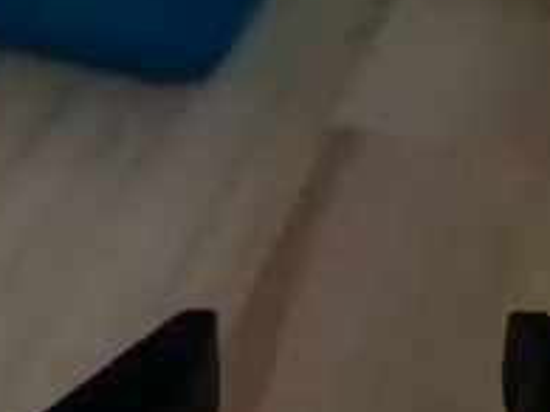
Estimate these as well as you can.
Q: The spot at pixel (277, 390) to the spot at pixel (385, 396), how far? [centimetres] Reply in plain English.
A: The 3D distance between the spot at pixel (277, 390) and the spot at pixel (385, 396) comes to 3.4 cm.
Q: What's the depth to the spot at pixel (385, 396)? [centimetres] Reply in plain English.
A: By my estimate, the spot at pixel (385, 396) is 28.2 cm from the camera.
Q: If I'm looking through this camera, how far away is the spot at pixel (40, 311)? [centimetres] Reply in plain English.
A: Looking through the camera, the spot at pixel (40, 311) is about 32.0 cm away.
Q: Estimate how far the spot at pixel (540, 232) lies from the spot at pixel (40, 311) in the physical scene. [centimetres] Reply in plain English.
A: Between the spot at pixel (40, 311) and the spot at pixel (540, 232), the distance is 17.5 cm.
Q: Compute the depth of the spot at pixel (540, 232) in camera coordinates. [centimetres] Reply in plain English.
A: The distance between the lens and the spot at pixel (540, 232) is 31.3 cm.
